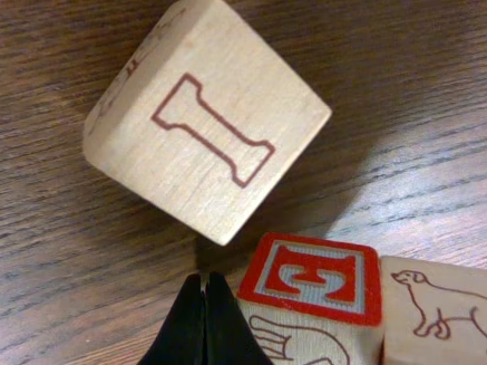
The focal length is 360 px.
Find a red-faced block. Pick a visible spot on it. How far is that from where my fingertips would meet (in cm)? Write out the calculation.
Where the fingertips would meet: pixel (206, 293), depth ≈ 9.5 cm
Red-faced block: pixel (310, 290), depth ≈ 8.3 cm
Ahead = object depth - fingertip depth = 8.3 - 9.5 = -1.2 cm
Right of the fingertips ≈ 2.4 cm
Down from the fingertips ≈ -0.5 cm
Distance = sqrt(ahead^2 + right^2 + down^2) = sqrt((-1.2)^2 + 2.4^2 + (-0.5)^2) = 2.7 cm
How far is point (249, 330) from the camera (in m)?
0.065
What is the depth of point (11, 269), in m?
0.086
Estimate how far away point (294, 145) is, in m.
0.062
